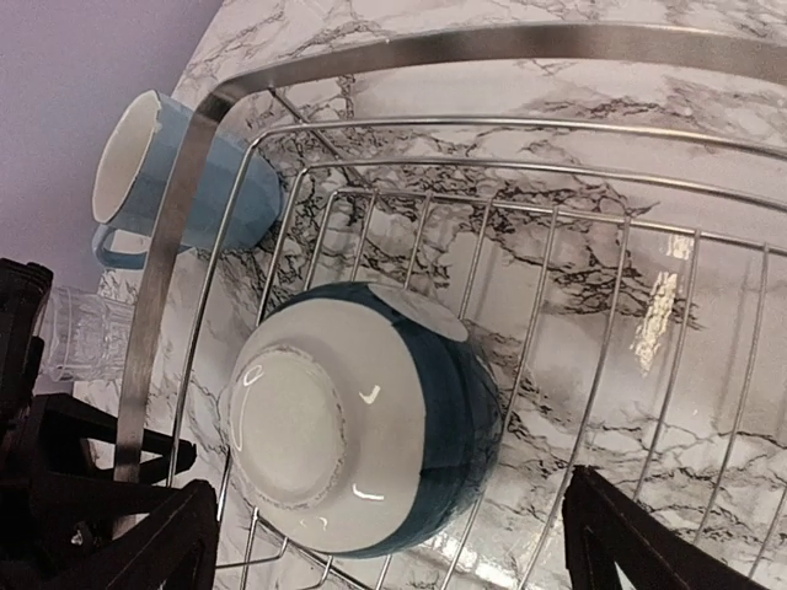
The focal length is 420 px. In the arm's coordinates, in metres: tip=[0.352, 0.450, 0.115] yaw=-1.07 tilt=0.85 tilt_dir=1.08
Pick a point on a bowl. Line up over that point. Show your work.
Bowl: at (367, 424)
Where the gripper would land: (443, 480)
Offset right in the image: about -0.016 m
Offset up in the image: about 0.018 m
Image right, in the arm's axes = (cos(yaw), sin(yaw)) = (cos(-1.07), sin(-1.07)) = (0.480, -0.877)
Image up, in the arm's axes = (-sin(yaw), cos(yaw)) = (0.877, 0.480)
Move = offset right * image right + offset up * image up = -0.016 * (0.480, -0.877) + 0.018 * (0.877, 0.480) = (0.008, 0.023) m
Target = tip + move = (0.352, 0.450) + (0.008, 0.023) = (0.360, 0.473) m
Distance to move = sqrt(0.008^2 + 0.023^2) = 0.024 m
Lined up to begin with (within 0.02 m)? 0.024 >= 0.02, so no
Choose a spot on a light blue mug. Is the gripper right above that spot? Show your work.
Light blue mug: at (151, 160)
Where the gripper would land: (443, 480)
Offset right in the image: about -0.132 m
Offset up in the image: about 0.137 m
Image right, in the arm's axes = (cos(yaw), sin(yaw)) = (cos(-1.07), sin(-1.07)) = (0.480, -0.877)
Image up, in the arm's axes = (-sin(yaw), cos(yaw)) = (0.877, 0.480)
Move = offset right * image right + offset up * image up = -0.132 * (0.480, -0.877) + 0.137 * (0.877, 0.480) = (0.057, 0.182) m
Target = tip + move = (0.352, 0.450) + (0.057, 0.182) = (0.409, 0.632) m
Distance to move = sqrt(0.057^2 + 0.182^2) = 0.191 m
Lined up (within 0.02 m)? 0.191 >= 0.02, so no
